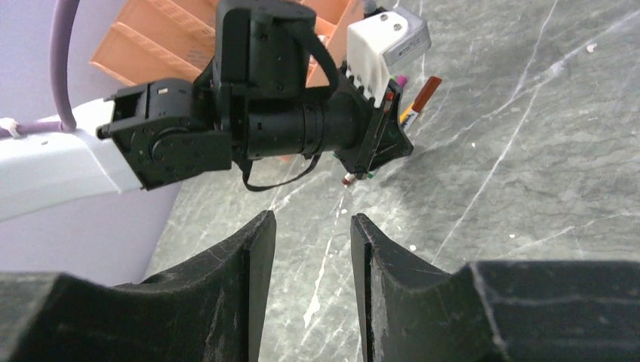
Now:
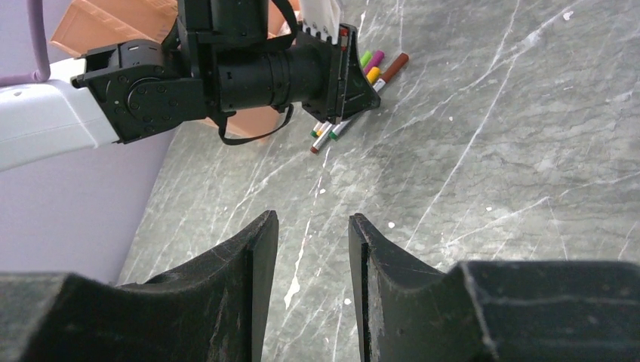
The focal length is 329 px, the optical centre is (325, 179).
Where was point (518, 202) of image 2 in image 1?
[542, 230]
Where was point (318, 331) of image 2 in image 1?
[338, 351]
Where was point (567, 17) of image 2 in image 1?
[590, 49]
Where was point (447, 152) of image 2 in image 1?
[469, 178]
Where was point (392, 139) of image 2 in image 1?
[414, 162]
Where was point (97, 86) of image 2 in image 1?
moved
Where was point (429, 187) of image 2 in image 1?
[451, 212]
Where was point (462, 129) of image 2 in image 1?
[484, 155]
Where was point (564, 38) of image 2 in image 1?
[588, 69]
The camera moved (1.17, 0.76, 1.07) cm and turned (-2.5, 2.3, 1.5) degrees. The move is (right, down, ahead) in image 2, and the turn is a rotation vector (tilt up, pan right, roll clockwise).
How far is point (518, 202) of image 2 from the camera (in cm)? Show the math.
Match in image 1: (542, 230)
Lens distortion: small
With the camera's turn undone = (542, 230) rotated by (2.5, -2.3, -1.5) degrees = (523, 209)
Disparity in y = 209 - 202 = 7 px, too small to triangulate
Estimated depth ≈ 28.4 cm
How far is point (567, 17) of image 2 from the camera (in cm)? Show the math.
Match in image 1: (590, 49)
Lens distortion: small
With the camera's turn undone = (590, 49) rotated by (2.5, -2.3, -1.5) degrees = (570, 30)
Disparity in y = 30 - 17 = 13 px
Pixels from centre = 30 - 179 = -149 px
Depth = (focal length * move down - pixels from centre * move ahead) / disparity = (329 * 0.76 - (-149) * 1.07) / 13 = (250.04 - (-159.43)) / 13 = 409.47 / 13 = 31.5 cm
